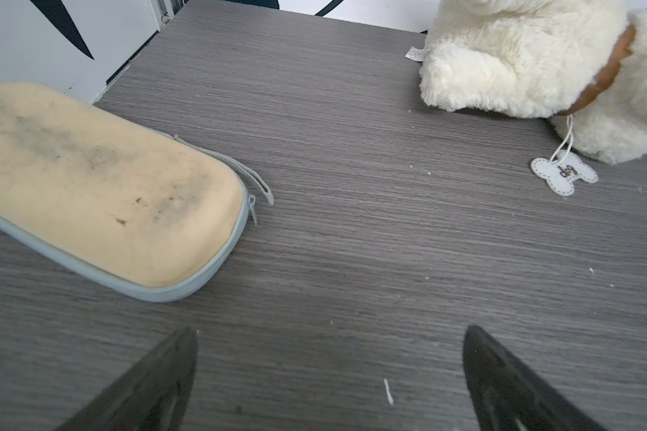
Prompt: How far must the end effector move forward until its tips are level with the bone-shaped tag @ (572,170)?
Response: 15.1 centimeters.

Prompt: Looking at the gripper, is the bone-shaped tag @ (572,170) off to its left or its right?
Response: right

